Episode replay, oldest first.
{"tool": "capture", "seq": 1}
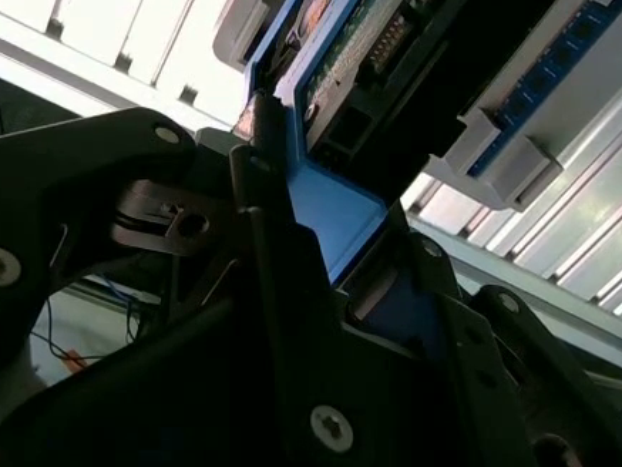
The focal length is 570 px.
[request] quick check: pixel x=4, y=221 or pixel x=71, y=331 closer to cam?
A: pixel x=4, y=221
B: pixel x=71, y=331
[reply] A
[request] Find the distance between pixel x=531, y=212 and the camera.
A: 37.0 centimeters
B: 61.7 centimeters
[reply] A
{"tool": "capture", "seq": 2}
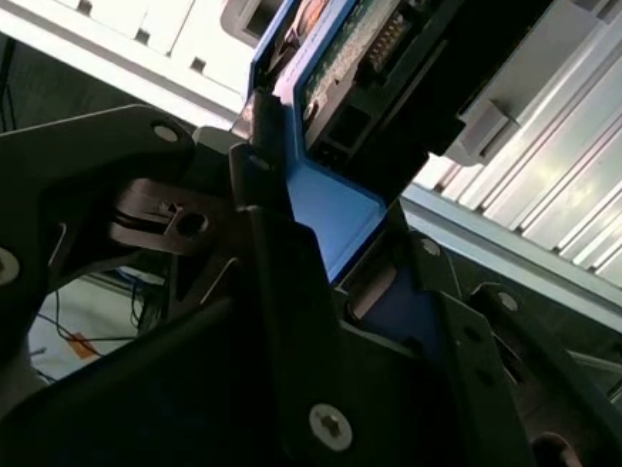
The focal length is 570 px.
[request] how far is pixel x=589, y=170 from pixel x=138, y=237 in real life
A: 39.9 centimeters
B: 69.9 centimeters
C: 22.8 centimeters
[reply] A
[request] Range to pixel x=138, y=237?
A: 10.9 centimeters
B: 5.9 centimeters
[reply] A
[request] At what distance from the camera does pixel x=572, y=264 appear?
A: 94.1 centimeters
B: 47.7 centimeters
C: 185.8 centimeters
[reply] B
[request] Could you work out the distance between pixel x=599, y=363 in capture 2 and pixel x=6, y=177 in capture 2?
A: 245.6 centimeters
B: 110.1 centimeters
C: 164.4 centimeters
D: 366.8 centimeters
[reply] C
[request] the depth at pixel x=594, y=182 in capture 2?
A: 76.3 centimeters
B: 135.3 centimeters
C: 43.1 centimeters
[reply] C
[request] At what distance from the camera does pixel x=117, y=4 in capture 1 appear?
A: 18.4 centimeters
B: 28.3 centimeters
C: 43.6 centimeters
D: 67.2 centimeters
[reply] B
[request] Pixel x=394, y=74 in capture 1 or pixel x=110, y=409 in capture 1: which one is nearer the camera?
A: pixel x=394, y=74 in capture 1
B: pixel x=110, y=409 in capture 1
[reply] B
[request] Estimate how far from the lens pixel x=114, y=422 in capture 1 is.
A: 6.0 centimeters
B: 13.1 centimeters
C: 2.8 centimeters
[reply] A
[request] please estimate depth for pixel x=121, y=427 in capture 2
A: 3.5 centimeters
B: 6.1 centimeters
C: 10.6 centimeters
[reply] B
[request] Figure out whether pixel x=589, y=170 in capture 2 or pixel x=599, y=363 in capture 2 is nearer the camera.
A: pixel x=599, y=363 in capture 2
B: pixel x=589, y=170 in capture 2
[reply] B
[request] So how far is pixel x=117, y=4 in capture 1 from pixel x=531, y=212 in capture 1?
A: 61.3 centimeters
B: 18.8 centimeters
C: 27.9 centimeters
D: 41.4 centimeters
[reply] C
